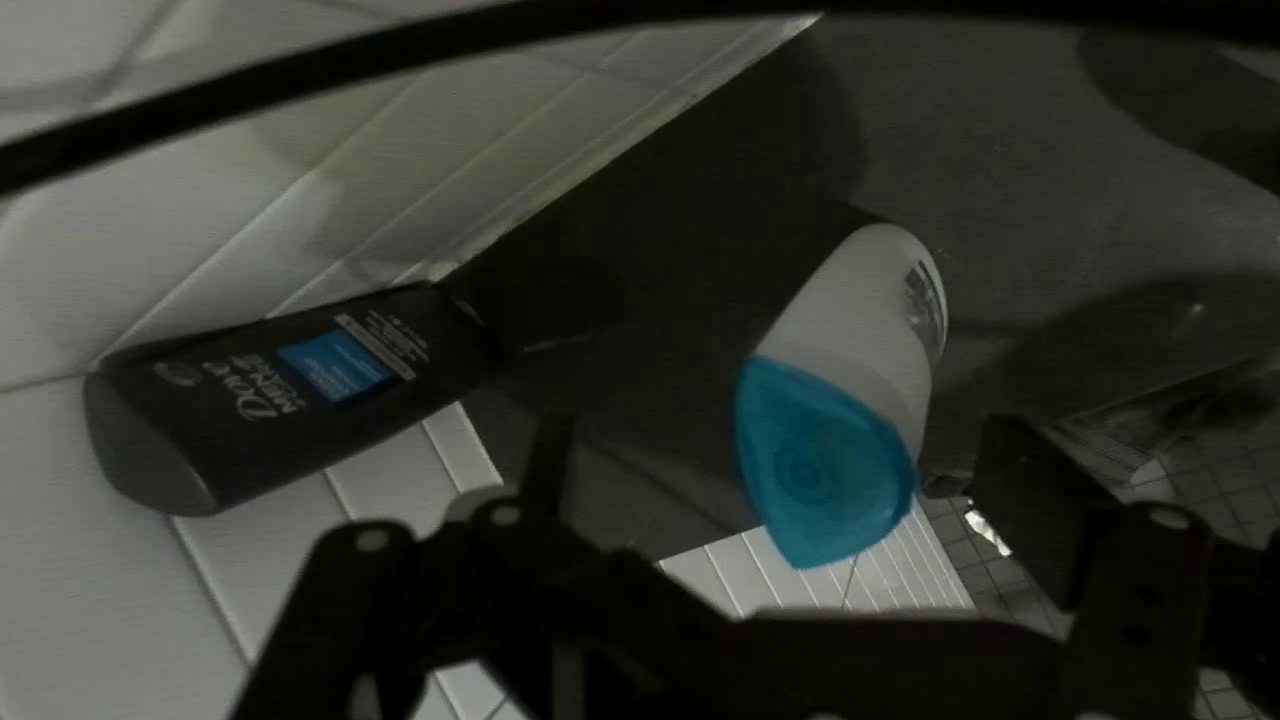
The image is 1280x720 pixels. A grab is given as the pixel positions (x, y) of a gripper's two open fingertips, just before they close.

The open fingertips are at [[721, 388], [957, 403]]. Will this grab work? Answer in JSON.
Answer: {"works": true}

